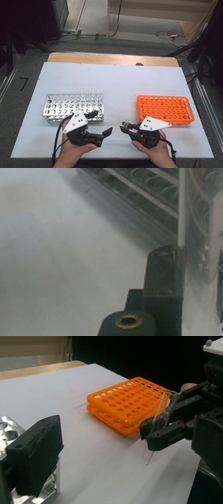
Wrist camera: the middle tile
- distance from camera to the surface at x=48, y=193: 38.4cm.
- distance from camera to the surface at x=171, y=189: 23.1cm.
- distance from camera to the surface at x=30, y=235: 33.1cm.
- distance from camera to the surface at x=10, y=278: 29.1cm.
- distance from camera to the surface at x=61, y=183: 39.5cm.
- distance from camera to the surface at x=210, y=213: 7.0cm.
